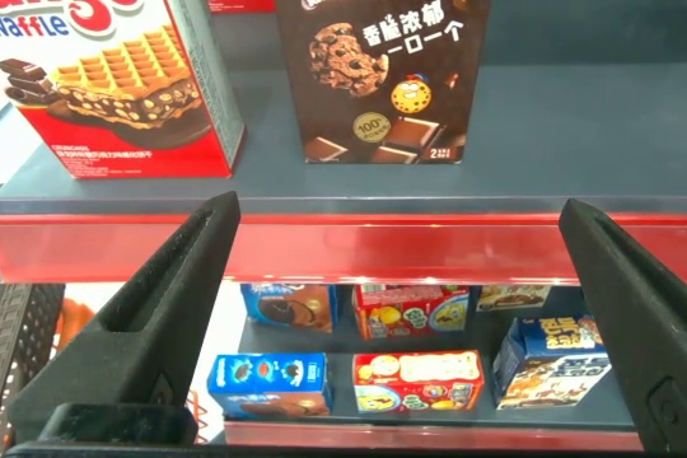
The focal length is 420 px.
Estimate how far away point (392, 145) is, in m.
0.22
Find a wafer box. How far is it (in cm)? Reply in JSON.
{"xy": [551, 363], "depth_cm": 43.6}
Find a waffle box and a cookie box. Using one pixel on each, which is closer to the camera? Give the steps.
Waffle box: pixel (382, 55), depth ≈ 18.6 cm
Cookie box: pixel (405, 382), depth ≈ 47.7 cm
Depths: 18.6 < 47.7
Closer to the camera: waffle box
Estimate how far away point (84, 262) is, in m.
0.23
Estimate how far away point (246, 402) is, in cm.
49.3
